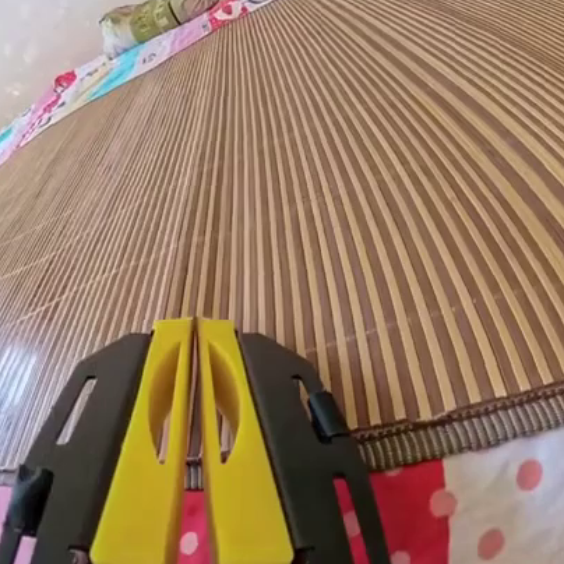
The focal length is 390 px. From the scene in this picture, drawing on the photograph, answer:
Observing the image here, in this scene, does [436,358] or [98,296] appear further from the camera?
[98,296]

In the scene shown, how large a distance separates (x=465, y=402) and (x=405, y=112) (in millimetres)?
211

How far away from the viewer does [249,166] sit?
0.975 ft

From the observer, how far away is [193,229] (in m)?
0.267

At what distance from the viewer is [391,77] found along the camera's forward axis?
0.312 metres

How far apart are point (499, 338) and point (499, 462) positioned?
4.6 cm

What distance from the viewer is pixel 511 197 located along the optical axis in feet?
0.594

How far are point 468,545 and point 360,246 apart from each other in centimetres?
13.8

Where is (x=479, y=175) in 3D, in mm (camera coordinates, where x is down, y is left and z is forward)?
(-58, -107, 199)

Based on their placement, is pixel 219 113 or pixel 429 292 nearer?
pixel 429 292

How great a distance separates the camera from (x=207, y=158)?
1.103 feet

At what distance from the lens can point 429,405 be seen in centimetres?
13.2

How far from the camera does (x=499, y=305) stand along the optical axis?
0.147 m

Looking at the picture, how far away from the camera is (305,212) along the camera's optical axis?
23.2cm

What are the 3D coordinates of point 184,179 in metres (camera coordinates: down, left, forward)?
(-0.089, 0.080, 0.326)

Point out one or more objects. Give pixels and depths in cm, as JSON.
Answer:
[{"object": "bamboo mat", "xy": [384, 182], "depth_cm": 22.3}]

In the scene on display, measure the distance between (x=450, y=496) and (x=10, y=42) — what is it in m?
2.142

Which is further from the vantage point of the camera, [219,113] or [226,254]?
[219,113]
